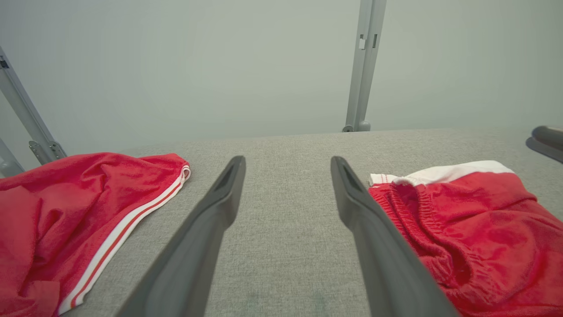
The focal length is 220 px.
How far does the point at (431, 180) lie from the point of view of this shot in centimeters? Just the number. 19.4
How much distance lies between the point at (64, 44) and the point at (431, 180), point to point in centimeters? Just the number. 85.3
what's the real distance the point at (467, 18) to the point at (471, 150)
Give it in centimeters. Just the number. 48.1
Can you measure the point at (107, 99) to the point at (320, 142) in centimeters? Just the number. 65.7
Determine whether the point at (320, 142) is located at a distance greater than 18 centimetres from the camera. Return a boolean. True
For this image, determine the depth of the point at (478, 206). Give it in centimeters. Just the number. 17.8
